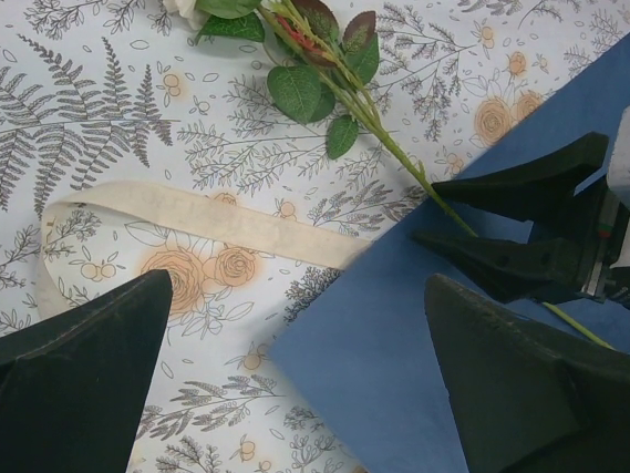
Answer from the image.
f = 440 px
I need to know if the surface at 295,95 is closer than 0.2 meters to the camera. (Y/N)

N

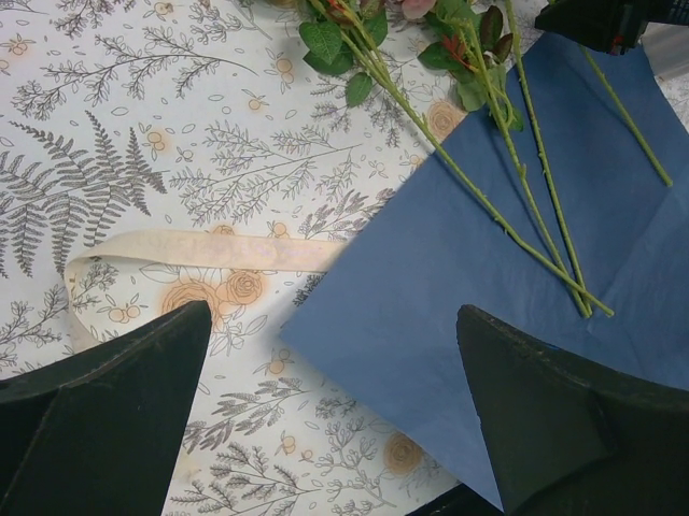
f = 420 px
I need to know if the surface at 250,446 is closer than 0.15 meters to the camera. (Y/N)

N

